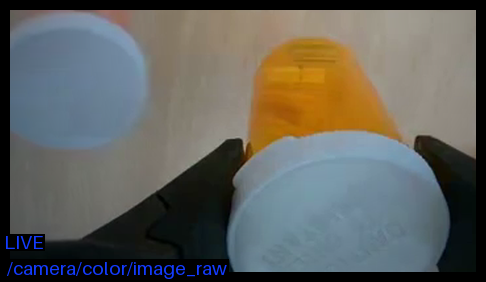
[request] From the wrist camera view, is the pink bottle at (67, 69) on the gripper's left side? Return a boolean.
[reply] True
